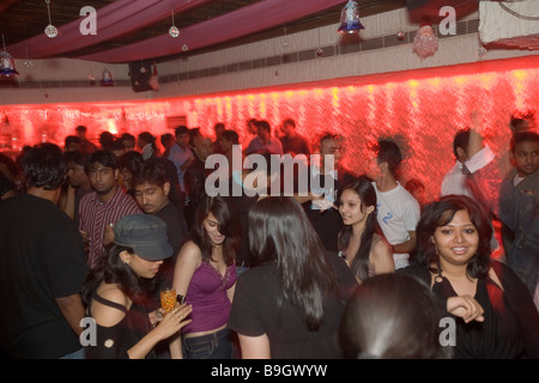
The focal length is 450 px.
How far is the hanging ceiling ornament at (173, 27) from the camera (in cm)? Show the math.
Edge pixels: (171, 11), (178, 36)
Real size ≈ 22.2 cm
Size in pixels = sqrt((178 - 171)^2 + (36 - 11)^2) = 26 px
Distance from the camera = focal length * real size / size in pixels = 450 * 22.2 / 26 = 384.2 cm
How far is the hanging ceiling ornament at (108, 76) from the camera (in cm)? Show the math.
Edge pixels: (106, 68), (106, 86)
Real size ≈ 29.8 cm
Size in pixels = 86 - 68 = 18 px
Distance from the camera = focal length * real size / size in pixels = 450 * 29.8 / 18 = 745.0 cm
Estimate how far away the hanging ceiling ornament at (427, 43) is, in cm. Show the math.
Edge pixels: (425, 24), (425, 58)
Real size ≈ 36.3 cm
Size in pixels = 58 - 24 = 34 px
Distance from the camera = focal length * real size / size in pixels = 450 * 36.3 / 34 = 480.4 cm
